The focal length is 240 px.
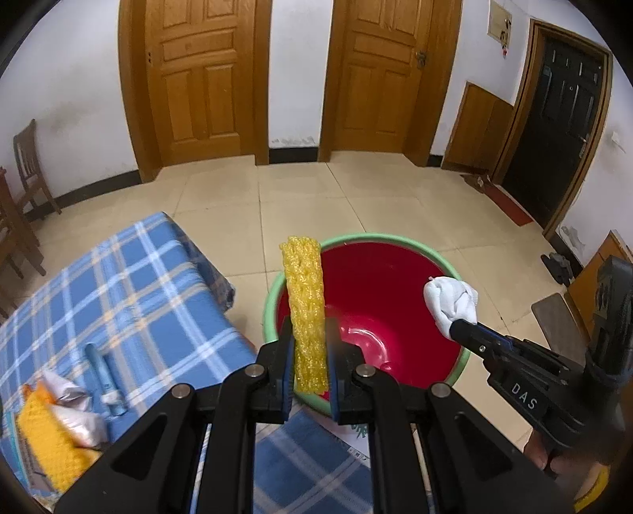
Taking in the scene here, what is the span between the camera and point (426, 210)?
1377 mm

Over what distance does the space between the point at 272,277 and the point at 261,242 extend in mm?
205

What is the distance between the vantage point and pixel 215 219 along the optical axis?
3.834ft

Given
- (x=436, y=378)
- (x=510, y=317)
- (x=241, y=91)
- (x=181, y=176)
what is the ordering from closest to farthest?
(x=436, y=378) → (x=510, y=317) → (x=241, y=91) → (x=181, y=176)

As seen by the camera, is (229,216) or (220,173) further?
(220,173)

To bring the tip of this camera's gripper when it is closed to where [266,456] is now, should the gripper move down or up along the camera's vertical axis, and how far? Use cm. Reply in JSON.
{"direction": "down", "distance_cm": 10.9}

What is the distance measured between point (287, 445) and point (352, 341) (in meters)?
0.347

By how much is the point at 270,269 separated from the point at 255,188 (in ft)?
2.104

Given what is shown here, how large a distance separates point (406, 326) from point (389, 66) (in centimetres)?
190.2

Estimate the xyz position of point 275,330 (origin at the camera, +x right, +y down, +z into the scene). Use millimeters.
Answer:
(-38, 70, 239)

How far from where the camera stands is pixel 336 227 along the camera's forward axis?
1.183 metres

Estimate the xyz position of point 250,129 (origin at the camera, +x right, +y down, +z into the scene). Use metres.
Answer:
(-0.461, -0.967, 1.546)

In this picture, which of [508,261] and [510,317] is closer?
[510,317]

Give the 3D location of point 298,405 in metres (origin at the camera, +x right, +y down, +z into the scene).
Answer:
(-0.012, 0.112, 0.166)

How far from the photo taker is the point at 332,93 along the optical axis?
129.7cm

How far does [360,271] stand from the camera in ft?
1.243

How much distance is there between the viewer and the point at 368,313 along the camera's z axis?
0.464 meters

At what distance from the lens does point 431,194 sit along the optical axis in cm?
152.4

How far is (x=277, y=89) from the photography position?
47.69 inches

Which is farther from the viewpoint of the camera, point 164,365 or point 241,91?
point 241,91

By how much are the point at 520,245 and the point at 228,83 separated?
233.7 cm

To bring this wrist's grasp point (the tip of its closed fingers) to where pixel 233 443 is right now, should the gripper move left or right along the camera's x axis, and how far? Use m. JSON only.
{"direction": "left", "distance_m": 0.019}

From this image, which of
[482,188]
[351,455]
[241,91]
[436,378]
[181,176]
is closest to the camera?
[351,455]

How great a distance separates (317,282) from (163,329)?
17.6 centimetres

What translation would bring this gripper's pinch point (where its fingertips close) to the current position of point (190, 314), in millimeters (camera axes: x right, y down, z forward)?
(-119, 16, 81)

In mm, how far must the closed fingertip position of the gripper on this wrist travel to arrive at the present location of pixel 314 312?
27

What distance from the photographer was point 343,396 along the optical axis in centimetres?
6.6
